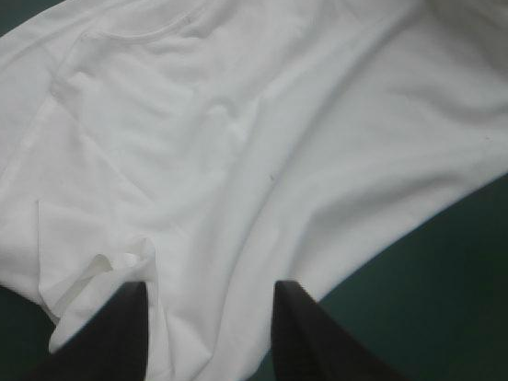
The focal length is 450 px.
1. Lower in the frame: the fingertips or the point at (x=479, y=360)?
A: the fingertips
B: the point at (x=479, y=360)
B: the point at (x=479, y=360)
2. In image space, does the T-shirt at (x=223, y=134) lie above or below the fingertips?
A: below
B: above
B: above
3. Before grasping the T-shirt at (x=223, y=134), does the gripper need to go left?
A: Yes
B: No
B: No
